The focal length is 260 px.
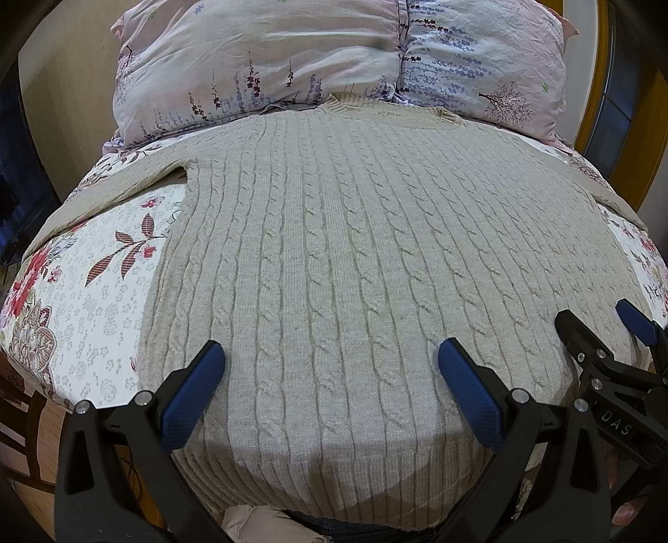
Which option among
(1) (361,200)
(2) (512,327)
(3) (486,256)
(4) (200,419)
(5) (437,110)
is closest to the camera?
(4) (200,419)

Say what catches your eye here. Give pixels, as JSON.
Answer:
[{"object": "floral bedsheet", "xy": [96, 293]}, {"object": "beige cable-knit sweater", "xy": [355, 259]}]

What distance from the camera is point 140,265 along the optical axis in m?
0.150

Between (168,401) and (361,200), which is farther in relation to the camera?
(361,200)

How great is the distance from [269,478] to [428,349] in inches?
3.55

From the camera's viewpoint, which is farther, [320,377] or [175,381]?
[320,377]

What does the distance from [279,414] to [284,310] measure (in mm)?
50

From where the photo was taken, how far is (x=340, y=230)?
0.514ft

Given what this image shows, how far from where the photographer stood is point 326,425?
90mm

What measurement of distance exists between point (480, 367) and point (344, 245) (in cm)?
9.8

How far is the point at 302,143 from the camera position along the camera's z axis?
246 mm

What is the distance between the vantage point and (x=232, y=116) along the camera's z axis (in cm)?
34.0

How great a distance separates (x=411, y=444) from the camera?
83 mm

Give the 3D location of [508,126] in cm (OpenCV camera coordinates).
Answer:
(36.3, -30.2, 37.3)

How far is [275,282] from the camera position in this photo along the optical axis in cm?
13.2

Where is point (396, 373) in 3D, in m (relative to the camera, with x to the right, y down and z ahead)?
(0.027, 0.043, 0.102)

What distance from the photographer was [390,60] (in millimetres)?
307

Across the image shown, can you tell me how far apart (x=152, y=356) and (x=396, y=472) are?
126 millimetres
